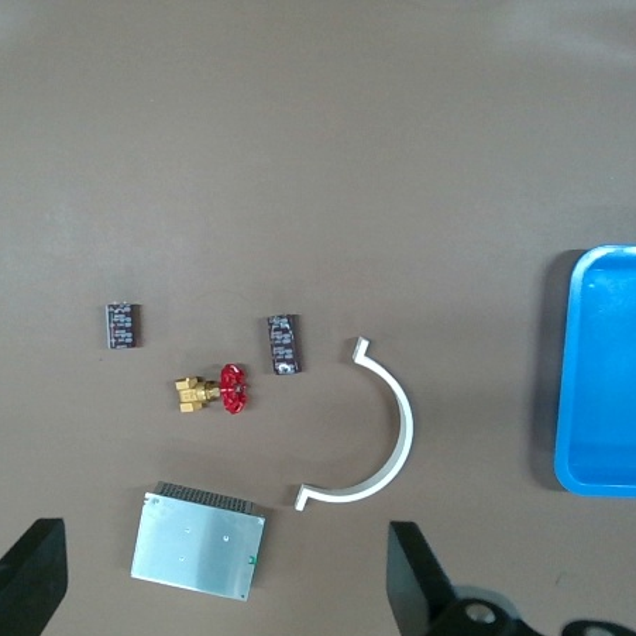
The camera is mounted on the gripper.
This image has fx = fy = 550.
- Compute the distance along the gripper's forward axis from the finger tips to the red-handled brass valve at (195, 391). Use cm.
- approx. 41 cm
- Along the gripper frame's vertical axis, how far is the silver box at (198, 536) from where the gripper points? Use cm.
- down by 18 cm
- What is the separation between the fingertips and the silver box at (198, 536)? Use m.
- approx. 0.44 m
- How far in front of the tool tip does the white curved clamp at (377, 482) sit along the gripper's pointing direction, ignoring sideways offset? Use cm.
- approx. 41 cm
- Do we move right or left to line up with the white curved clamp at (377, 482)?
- right
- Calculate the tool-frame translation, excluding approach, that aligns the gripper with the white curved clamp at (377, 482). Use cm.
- right by 13 cm / down by 12 cm
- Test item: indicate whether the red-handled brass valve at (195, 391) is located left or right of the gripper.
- left
